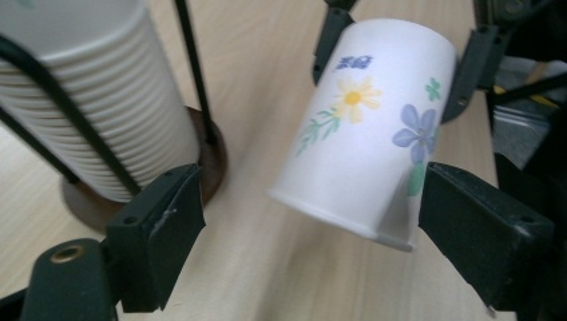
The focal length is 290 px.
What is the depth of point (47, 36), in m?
0.095
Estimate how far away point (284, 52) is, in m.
0.300
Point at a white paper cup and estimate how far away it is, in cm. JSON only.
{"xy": [349, 181], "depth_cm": 9.7}
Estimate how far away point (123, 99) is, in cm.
12.4
